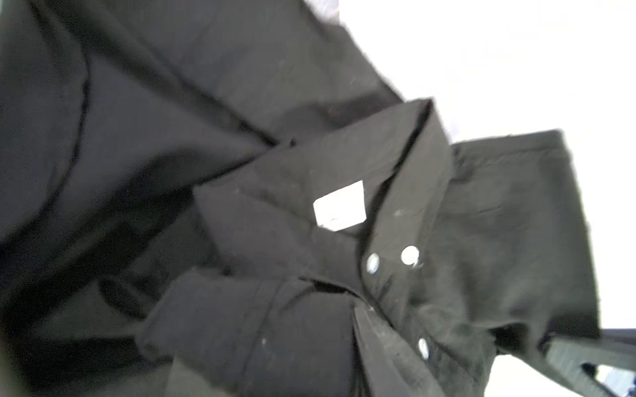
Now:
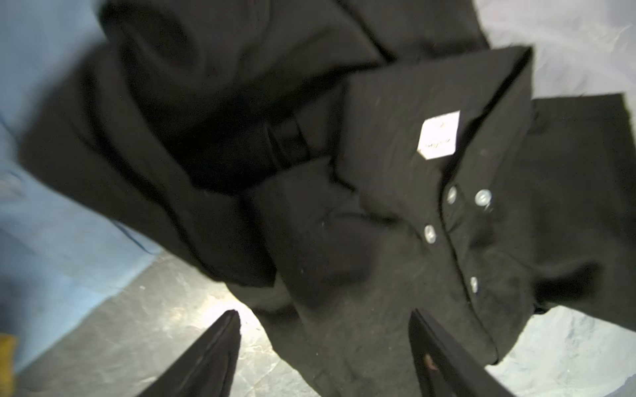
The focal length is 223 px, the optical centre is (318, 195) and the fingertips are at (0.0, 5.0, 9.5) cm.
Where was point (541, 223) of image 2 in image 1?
[469, 279]
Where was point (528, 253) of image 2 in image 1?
[462, 310]
